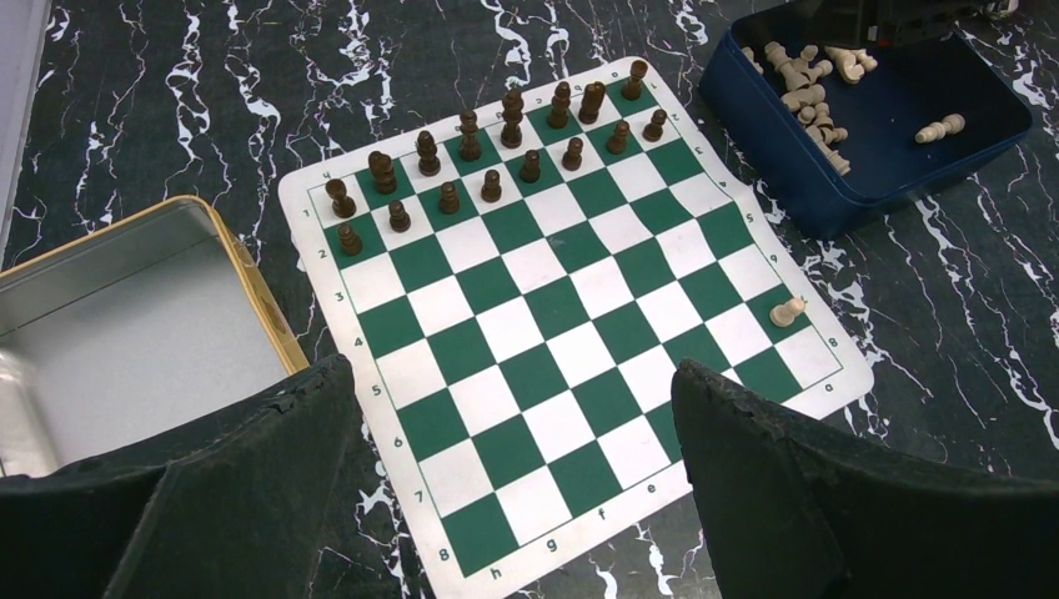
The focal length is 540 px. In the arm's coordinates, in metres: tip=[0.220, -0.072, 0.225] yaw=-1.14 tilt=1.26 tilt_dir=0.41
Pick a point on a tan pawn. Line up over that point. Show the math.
Tan pawn: pixel (788, 311)
Where the gripper would land: (492, 456)
Gap right in the image ≈ 0.207 m
Gap up in the image ≈ 0.099 m
Image right, in the arm's axes = (cos(yaw), sin(yaw)) = (cos(-1.14), sin(-1.14)) = (0.418, -0.909)
Image up, in the arm's axes = (-sin(yaw), cos(yaw)) = (0.909, 0.418)
Move = gap right · image right + gap up · image up = 0.207 · (0.418, -0.909) + 0.099 · (0.909, 0.418) = (0.177, -0.147) m
Target = tip + move = (0.220, -0.072) + (0.177, -0.147) = (0.397, -0.219) m
Length of the move = √(0.177² + (-0.147)²) = 0.230 m
Lined up before the move (within 0.02 m)? 0.230 ≥ 0.02, so no
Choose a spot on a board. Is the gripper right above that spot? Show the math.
Board: pixel (520, 315)
Where the gripper would land: (492, 456)
Gap right in the image ≈ 0.017 m
Gap up in the image ≈ 0.098 m
Image right, in the arm's axes = (cos(yaw), sin(yaw)) = (cos(-1.14), sin(-1.14)) = (0.418, -0.909)
Image up, in the arm's axes = (-sin(yaw), cos(yaw)) = (0.909, 0.418)
Move = gap right · image right + gap up · image up = 0.017 · (0.418, -0.909) + 0.098 · (0.909, 0.418) = (0.096, 0.026) m
Target = tip + move = (0.220, -0.072) + (0.096, 0.026) = (0.316, -0.046) m
Length of the move = √(0.096² + 0.026²) = 0.099 m
Lined up (within 0.02 m)? 0.099 ≥ 0.02, so no
